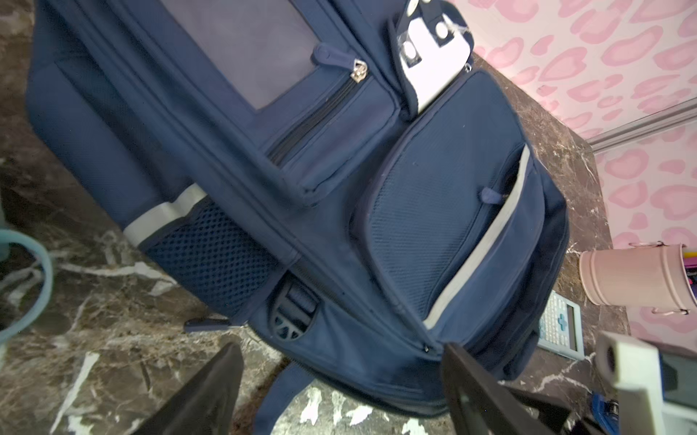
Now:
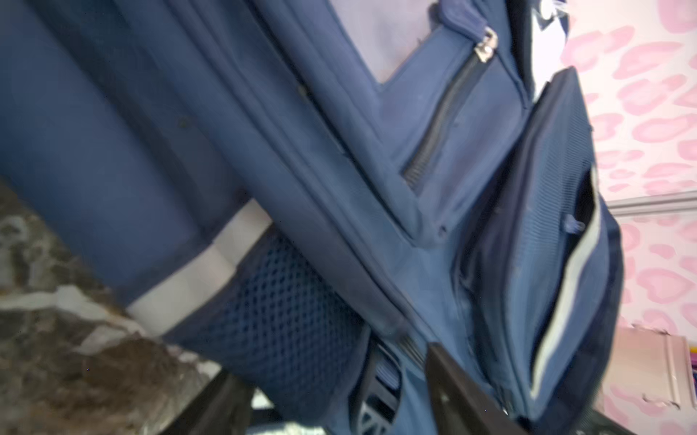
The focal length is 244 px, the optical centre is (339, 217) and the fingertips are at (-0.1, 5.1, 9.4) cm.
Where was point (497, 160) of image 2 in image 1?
[367, 146]
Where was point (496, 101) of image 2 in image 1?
[367, 106]
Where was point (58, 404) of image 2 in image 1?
[146, 320]
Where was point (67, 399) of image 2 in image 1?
[150, 318]
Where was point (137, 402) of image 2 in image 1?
[185, 320]
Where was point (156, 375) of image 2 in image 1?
[192, 306]
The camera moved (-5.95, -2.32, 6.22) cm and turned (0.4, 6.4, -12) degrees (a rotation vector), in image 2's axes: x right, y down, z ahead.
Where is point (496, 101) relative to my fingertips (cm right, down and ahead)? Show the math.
In image 1: (367, 106)
Lens distortion: small
Corrected for the turn = (367, 106) rotated by (-0.4, -6.4, 12) degrees = (362, 115)
Disparity in x = 362 - 496 = -134 px
Pixels from centre = 362 - 339 = 23 px
Depth = (focal length · move right - pixels from centre · move ahead) / disparity = (244 · (-5.95) - 23 · 6.22) / (-134) = (-1451.8 - 143.06) / (-134) = -1594.86 / (-134) = 11.9 cm
Right of the camera ≈ 7.7 cm
Down from the camera ≈ -5.3 cm
From the fingertips = (right, down, depth) - fingertips = (7.7, -5.3, 11.9) - (-0.1, 5.1, 9.4) = (7.8, -10.4, 2.5) cm
Is that point where the fingertips would close? no
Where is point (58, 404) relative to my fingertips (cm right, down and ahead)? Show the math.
In image 1: (146, 320)
Lens distortion: small
Corrected for the turn = (146, 320) rotated by (-0.4, -6.4, 12) degrees = (76, 283)
Disparity in y = 283 - 404 = -121 px
Pixels from centre = 283 - 217 = 66 px
Depth = (focal length · move down - pixels from centre · move ahead) / disparity = (244 · (-2.32) - 66 · 6.22) / (-121) = (-566.08 - 410.52) / (-121) = -976.6 / (-121) = 8.1 cm
Right of the camera ≈ -9.3 cm
Down from the camera ≈ 5.8 cm
From the fingertips = (right, down, depth) - fingertips = (-9.3, 5.8, 8.1) - (-0.1, 5.1, 9.4) = (-9.2, 0.7, -1.3) cm
Is that point where the fingertips would close? no
